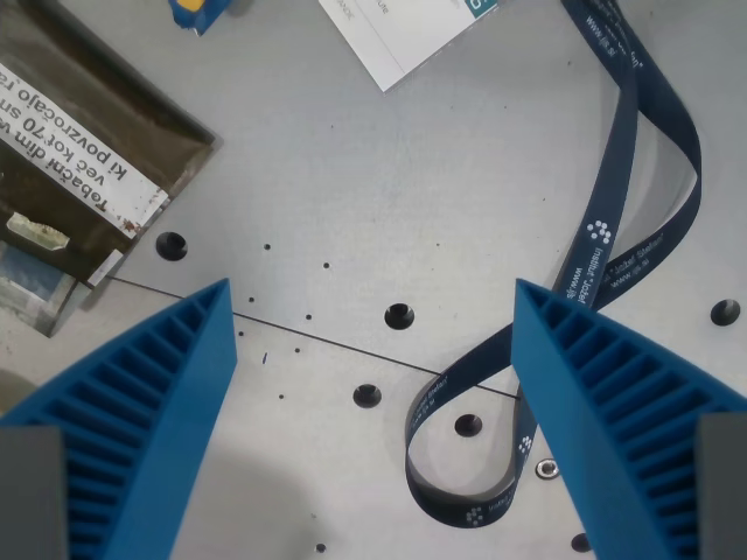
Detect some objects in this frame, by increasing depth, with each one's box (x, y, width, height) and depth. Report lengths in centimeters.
- white paper card: [320, 0, 177, 91], 36.1 cm
- brown tobacco pouch: [0, 0, 215, 288], 38.1 cm
- dark blue lanyard: [405, 0, 296, 528], 40.3 cm
- small metal washer: [536, 459, 24, 22], 47.5 cm

